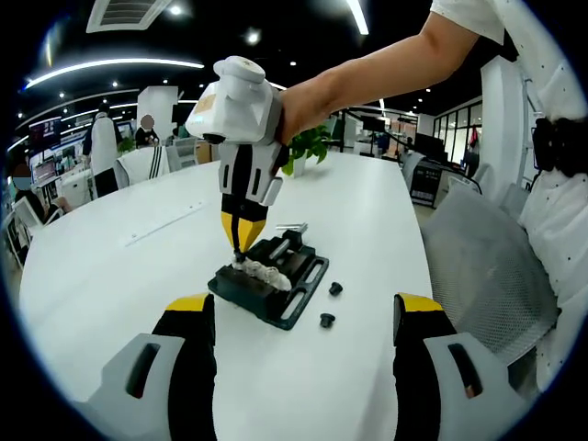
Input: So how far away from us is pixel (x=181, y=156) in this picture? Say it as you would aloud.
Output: Two hundred seventy-six centimetres.
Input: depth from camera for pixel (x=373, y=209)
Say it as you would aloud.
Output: Fifty-six centimetres.
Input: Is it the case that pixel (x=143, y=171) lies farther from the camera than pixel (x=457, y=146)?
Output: No.
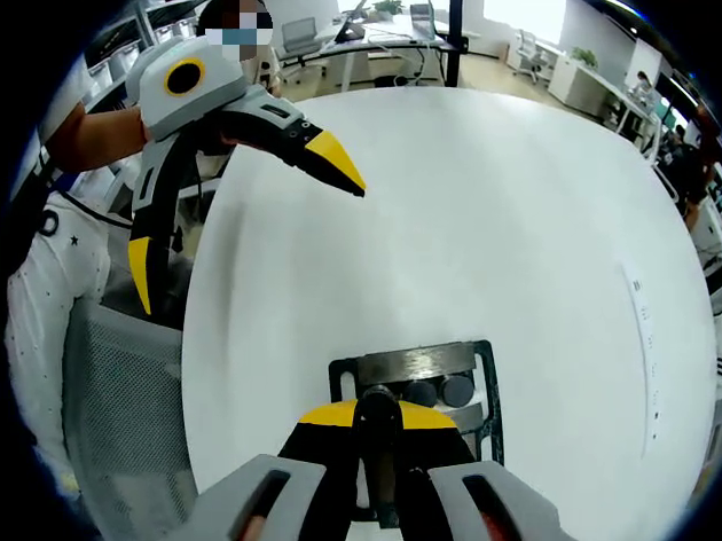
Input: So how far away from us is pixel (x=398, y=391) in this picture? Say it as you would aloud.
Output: Fourteen centimetres.
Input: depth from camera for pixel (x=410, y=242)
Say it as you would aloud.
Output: Twenty-four centimetres.
